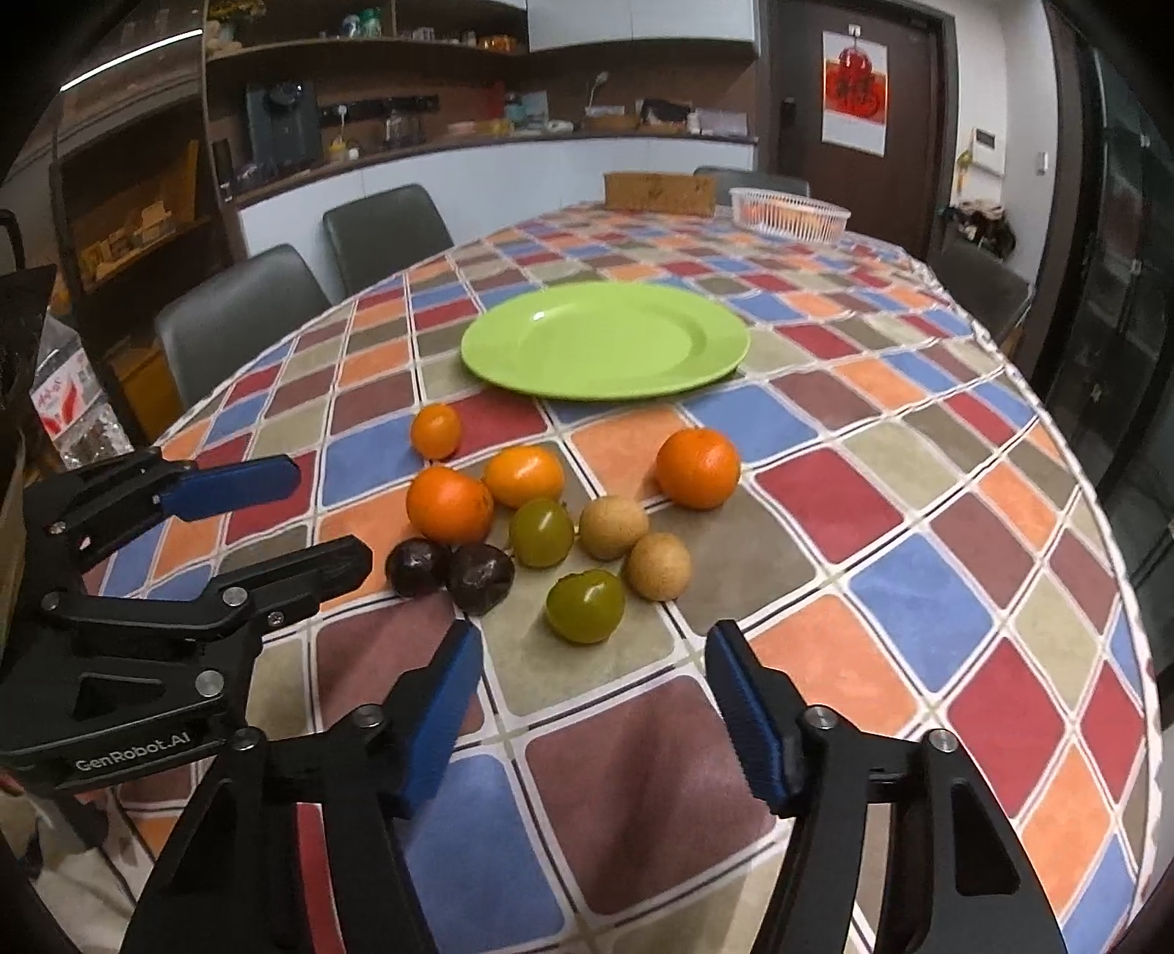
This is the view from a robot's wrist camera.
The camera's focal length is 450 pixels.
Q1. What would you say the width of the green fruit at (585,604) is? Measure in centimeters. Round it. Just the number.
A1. 3

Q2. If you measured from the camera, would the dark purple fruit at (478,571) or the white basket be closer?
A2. dark purple fruit

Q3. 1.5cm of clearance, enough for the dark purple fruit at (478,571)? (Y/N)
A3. N.

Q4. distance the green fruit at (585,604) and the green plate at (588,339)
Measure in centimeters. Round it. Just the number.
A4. 25

